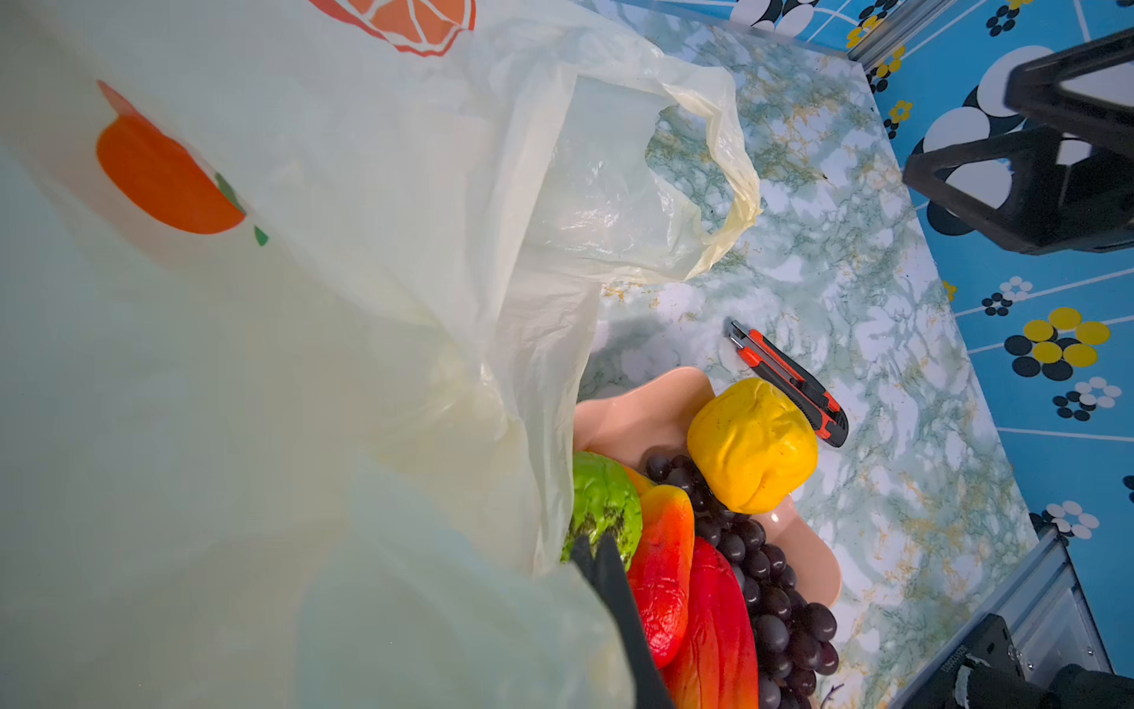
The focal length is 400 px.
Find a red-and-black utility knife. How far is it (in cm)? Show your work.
Pixel: (769, 363)
Endpoints: (731, 320), (846, 436)
Size in pixels = √((846 − 731)² + (436 − 320)²) = 163 px
Real size ≈ 16.3 cm
Distance from the camera = focal length × real size ÷ size in pixels = 400 × 16.3 ÷ 163 = 40.0 cm
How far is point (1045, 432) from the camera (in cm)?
55.5
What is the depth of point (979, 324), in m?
0.601
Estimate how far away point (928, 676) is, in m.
0.396
